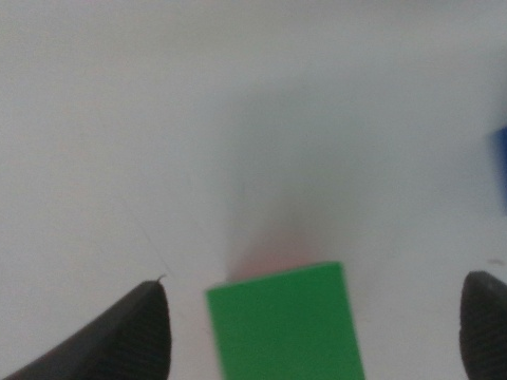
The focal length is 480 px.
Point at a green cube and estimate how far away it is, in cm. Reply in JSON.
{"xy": [281, 311], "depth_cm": 18.4}
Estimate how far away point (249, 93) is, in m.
0.28
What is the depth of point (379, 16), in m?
0.29
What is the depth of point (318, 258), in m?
0.27
